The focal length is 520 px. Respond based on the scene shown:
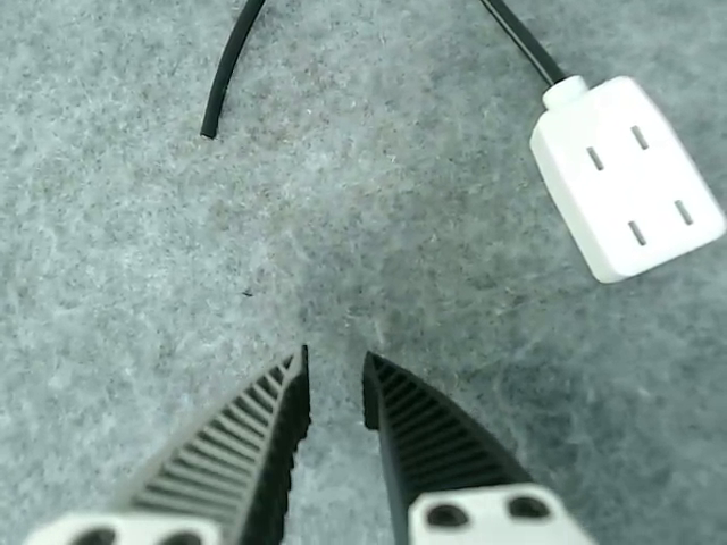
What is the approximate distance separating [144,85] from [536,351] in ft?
0.478

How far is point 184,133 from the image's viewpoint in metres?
0.164

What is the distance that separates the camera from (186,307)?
0.510 feet

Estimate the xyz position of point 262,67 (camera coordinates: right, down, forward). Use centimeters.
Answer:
(-2.8, -6.3, 16.2)

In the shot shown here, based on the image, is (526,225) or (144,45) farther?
(144,45)

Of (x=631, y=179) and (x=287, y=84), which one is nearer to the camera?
(x=631, y=179)

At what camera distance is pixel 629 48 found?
142 mm

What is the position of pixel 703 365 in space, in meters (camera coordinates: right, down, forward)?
(0.086, 0.024, 0.127)

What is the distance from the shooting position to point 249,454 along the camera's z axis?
3.46 inches

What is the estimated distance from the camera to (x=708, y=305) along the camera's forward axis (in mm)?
129

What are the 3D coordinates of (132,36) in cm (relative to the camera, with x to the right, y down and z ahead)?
(-7.3, -7.7, 17.3)

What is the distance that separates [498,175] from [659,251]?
45mm

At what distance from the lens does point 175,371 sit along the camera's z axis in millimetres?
153

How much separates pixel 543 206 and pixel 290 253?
7.2 cm

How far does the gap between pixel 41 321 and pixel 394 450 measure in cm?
13.2

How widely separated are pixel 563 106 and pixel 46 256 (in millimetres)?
160

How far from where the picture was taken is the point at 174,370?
153 mm

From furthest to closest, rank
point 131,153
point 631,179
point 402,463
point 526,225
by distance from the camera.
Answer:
point 131,153 > point 526,225 > point 631,179 > point 402,463

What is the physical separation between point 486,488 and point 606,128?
8.9 cm

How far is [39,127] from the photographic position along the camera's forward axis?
175mm

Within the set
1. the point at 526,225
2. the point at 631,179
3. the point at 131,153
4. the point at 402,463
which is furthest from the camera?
the point at 131,153

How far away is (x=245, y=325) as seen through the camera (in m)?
0.151

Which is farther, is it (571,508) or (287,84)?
(287,84)
